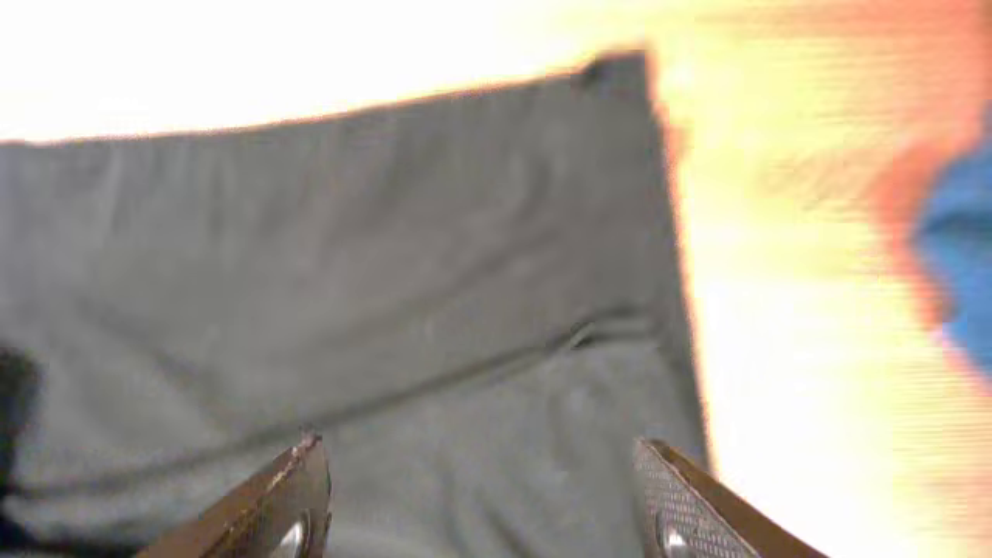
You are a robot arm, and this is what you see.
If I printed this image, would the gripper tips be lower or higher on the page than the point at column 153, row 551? Higher
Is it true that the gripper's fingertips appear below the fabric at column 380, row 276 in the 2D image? Yes
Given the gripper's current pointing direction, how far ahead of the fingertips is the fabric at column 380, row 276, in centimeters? About 14.5 centimeters
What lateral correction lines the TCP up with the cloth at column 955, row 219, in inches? Right by 7.9 inches
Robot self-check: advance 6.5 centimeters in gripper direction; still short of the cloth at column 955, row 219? Yes
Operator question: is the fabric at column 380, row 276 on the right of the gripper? No
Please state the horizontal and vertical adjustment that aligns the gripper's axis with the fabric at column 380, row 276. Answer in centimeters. Left by 5.4 centimeters, down by 2.8 centimeters
